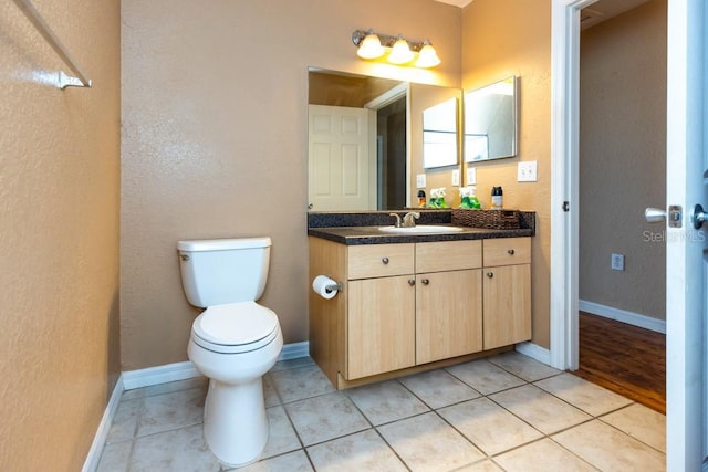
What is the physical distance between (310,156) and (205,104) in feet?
1.93

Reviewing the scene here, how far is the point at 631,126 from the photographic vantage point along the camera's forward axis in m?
2.74

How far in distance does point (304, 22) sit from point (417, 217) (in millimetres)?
1267

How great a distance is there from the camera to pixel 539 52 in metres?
2.04

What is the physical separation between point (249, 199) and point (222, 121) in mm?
416

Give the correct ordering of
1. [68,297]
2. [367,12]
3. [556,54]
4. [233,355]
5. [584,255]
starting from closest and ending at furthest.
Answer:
1. [68,297]
2. [233,355]
3. [556,54]
4. [367,12]
5. [584,255]

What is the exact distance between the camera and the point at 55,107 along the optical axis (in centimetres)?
97

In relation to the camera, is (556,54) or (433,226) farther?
(433,226)

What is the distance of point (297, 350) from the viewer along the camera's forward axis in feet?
7.22

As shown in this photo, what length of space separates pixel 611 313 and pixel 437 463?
235 cm

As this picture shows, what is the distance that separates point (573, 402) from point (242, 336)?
1.43 m

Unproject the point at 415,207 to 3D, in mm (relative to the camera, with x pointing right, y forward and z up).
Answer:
(395, 2500, 185)

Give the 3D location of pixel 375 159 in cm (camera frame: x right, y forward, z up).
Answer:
(13, 236, 46)

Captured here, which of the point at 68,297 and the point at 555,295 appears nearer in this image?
the point at 68,297

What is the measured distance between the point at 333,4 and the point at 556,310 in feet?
6.76

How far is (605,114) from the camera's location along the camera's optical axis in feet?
9.51

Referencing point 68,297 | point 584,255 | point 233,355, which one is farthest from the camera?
point 584,255

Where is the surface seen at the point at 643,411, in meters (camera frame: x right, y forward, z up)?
(1.19, 1.60, -0.73)

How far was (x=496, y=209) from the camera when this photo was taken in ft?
7.20

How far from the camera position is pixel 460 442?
142 cm

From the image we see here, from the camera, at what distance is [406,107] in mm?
2424

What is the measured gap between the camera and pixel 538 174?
6.75 feet

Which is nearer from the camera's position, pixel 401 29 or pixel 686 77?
pixel 686 77
